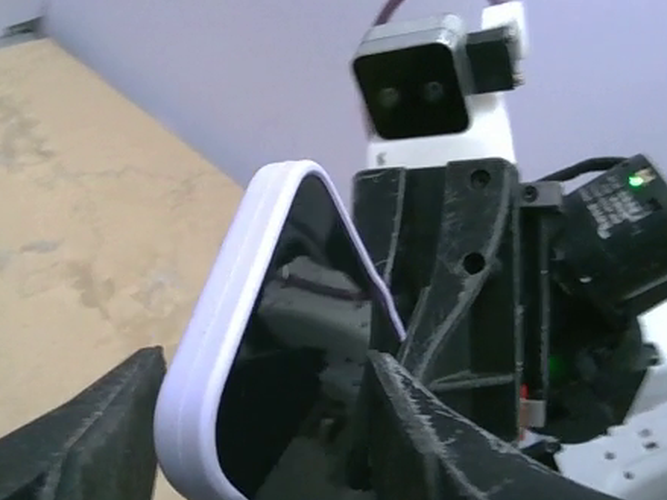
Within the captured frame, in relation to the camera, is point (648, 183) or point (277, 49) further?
point (277, 49)

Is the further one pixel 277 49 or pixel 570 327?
pixel 277 49

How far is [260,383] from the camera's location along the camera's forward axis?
0.121 m

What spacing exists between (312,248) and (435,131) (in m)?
0.141

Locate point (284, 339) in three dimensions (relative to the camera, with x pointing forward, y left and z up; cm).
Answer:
(12.8, 1.0, -1.8)

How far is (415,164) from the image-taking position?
0.268 meters

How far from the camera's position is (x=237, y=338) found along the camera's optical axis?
11.3cm

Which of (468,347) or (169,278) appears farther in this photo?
(169,278)

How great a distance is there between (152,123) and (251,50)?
0.159 m

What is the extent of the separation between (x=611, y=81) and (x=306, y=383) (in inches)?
24.85

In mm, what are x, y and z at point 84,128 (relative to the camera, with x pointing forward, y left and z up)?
(749, 292, 142)

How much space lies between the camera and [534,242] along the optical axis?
0.242 meters

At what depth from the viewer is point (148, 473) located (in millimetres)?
121

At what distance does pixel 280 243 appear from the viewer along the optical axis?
0.425ft

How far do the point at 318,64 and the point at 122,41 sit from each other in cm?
27.8

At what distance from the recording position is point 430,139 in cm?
26.9

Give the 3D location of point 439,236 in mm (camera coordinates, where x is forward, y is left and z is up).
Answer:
(225, -36, 5)

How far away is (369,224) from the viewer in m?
0.240

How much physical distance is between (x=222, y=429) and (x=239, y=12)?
2.426 ft

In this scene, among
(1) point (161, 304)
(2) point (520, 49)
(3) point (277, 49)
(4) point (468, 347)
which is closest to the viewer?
(4) point (468, 347)

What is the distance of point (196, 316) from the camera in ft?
0.383

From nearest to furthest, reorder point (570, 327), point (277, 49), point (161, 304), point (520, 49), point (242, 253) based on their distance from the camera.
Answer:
point (242, 253)
point (520, 49)
point (570, 327)
point (161, 304)
point (277, 49)

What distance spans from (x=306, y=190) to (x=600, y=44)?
611 mm
